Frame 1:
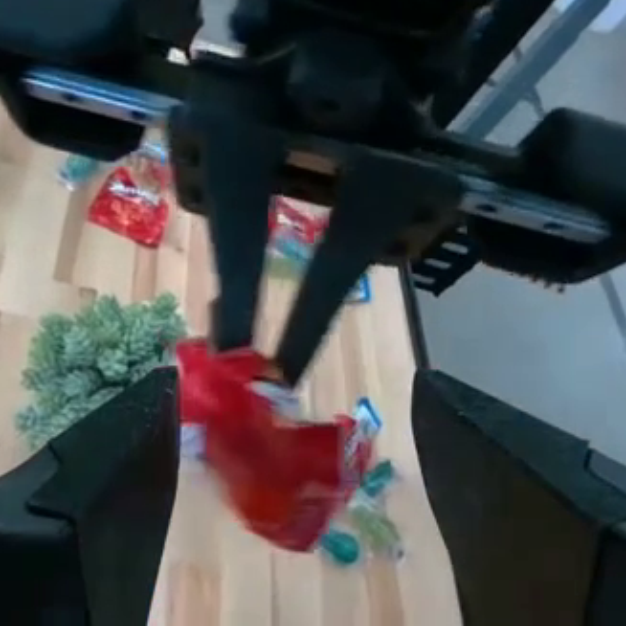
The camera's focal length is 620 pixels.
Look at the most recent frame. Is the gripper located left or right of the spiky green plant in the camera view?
right

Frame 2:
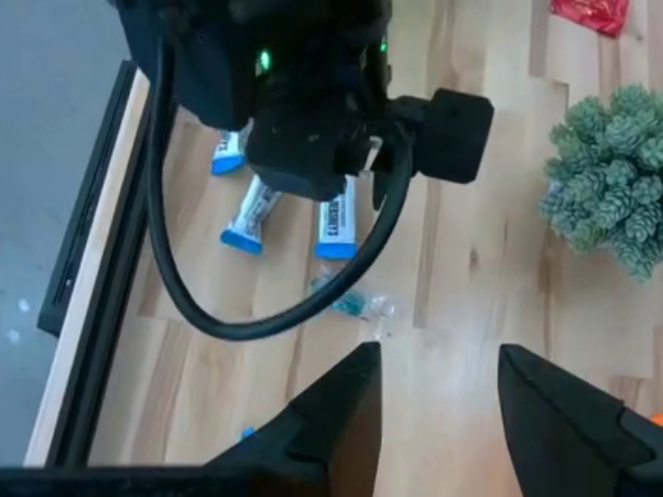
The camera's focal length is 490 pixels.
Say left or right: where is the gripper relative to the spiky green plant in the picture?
left

